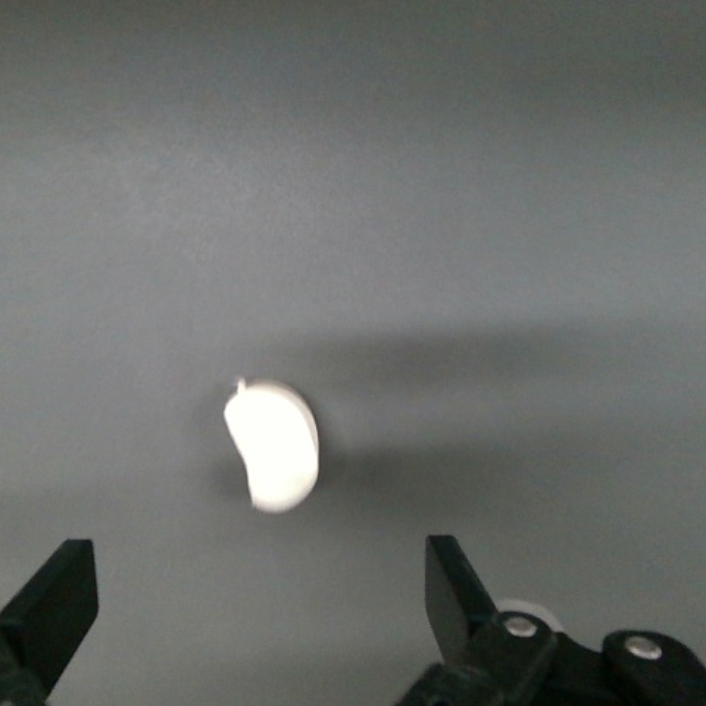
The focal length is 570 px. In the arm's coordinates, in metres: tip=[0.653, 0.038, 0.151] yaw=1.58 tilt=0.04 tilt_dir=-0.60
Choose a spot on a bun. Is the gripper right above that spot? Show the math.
Bun: pixel (275, 446)
Where the gripper would land: (285, 449)
Gap right in the image ≈ -0.005 m
Gap up in the image ≈ 0.002 m
Image right, in the arm's axes = (cos(yaw), sin(yaw)) = (cos(1.58), sin(1.58)) = (-0.009, 1.000)
Image up, in the arm's axes = (-sin(yaw), cos(yaw)) = (-1.000, -0.009)
Move = gap right × image right + gap up × image up = -0.005 × (-0.009, 1.000) + 0.002 × (-1.000, -0.009) = (-0.002, -0.005) m
Goal = tip + move = (0.653, 0.038) + (-0.002, -0.005) = (0.651, 0.033) m
Length of the move = √((-0.002)² + (-0.005)²) = 0.005 m
Lined up (within 0.02 m)? 0.005 < 0.02, so yes
